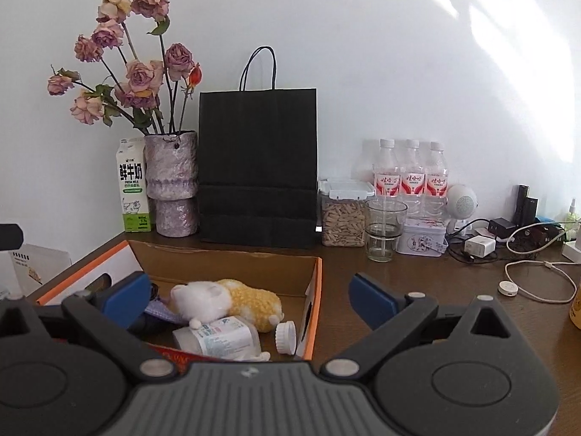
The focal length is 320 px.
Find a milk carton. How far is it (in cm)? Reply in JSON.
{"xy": [131, 152], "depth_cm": 72.2}
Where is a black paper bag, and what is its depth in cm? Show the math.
Location: (256, 137)
Edge pixels: (198, 146), (316, 146)
Size in the image = 316 - 198 = 118 px
Real size ~ 24.8 cm
Distance from the camera = focal length * real size / size in the image = 320 * 24.8 / 118 = 67.3 cm
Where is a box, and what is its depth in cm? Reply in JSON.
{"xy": [423, 237], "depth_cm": 57.4}
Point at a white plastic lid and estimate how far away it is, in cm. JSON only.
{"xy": [287, 337], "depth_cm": 33.4}
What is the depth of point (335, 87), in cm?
67.1
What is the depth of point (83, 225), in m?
0.93
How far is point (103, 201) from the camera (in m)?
0.89
